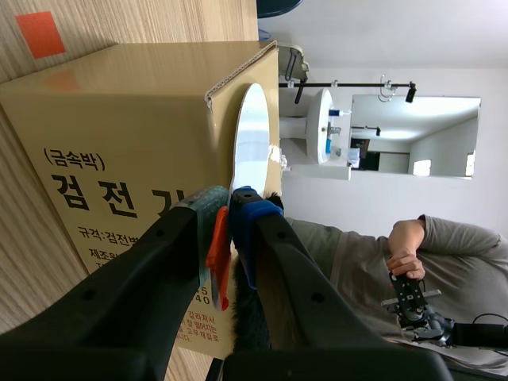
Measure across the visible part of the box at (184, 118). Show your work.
Physical size ≈ 13.5 cm
Edges: (41, 180), (277, 79)
Size in pixels = sqrt((277 - 41)^2 + (180 - 79)^2) = 257 px
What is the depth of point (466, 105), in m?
2.147
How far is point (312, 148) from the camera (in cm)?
223.1
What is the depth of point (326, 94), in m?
2.109
